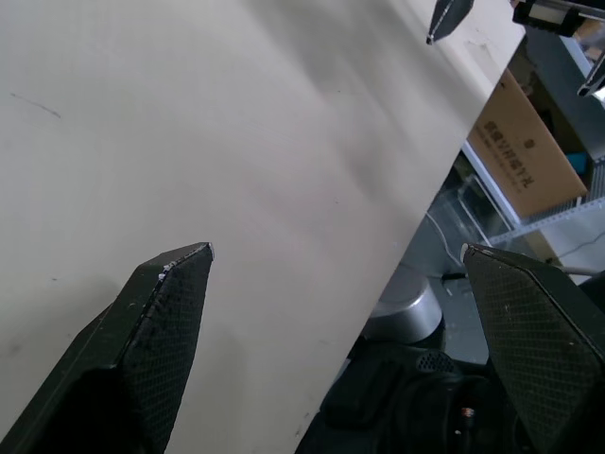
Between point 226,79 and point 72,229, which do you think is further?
point 226,79

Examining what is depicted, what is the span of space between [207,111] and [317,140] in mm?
60

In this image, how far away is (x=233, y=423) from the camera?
11.2cm

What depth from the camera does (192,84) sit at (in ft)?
0.506

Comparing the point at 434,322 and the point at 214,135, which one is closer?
the point at 214,135

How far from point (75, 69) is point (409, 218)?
6.88 inches

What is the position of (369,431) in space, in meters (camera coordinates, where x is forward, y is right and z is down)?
(0.286, 0.052, 0.161)

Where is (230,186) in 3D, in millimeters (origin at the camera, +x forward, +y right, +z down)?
(147, -29, -15)

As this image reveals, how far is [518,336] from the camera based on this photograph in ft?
0.242

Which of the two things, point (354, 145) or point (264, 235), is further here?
point (354, 145)

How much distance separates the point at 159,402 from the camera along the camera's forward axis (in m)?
0.067

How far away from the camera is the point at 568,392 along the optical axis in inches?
2.39

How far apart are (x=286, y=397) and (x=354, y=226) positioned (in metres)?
0.087

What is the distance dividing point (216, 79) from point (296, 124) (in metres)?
0.043

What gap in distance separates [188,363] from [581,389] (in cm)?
7.3

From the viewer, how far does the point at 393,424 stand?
295 millimetres

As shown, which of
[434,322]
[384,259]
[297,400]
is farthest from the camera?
[434,322]

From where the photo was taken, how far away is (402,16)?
0.317 m

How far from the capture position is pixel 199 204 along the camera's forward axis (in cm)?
13.6

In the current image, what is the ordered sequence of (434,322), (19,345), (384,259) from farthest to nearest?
1. (434,322)
2. (384,259)
3. (19,345)

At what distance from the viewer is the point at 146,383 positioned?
0.063 m

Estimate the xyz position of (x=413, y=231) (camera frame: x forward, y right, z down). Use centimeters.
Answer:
(21.5, 6.4, 0.4)

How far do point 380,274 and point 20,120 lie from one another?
15.5 cm
